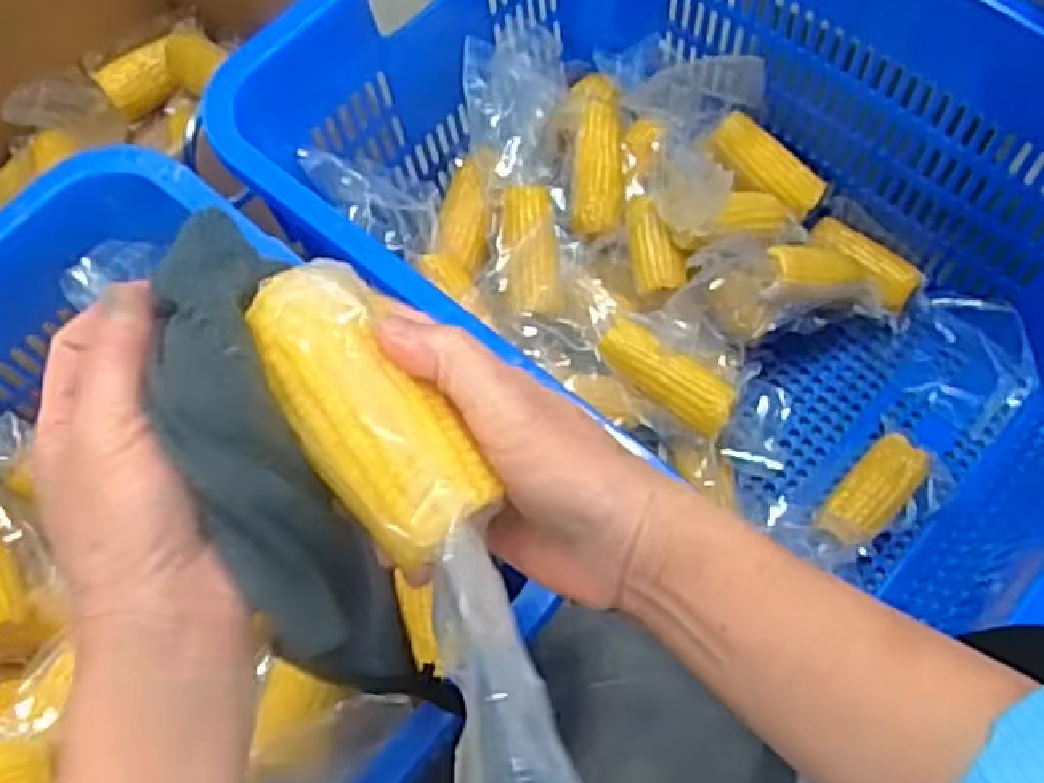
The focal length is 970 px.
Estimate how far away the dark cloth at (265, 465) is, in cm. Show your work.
Endpoints: (195, 215), (401, 697)
Actual size ~ 18.0 cm
Size in the image = sqrt((401 - 195)**2 + (697 - 215)**2) = 524 px
Distance = focal length * actual size / size in the image = 970 * 18.0 / 524 = 33.3 cm
